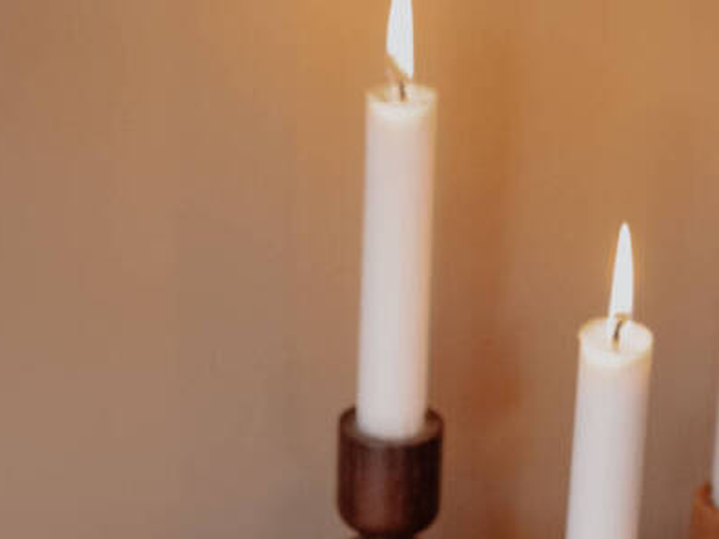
**Question:** how long is the thing, the candle flame seen at <621, 281>
Answer in a sentence.
**Answer:** I make the candle flame seen at <621, 281> about 3.3 centimetres.

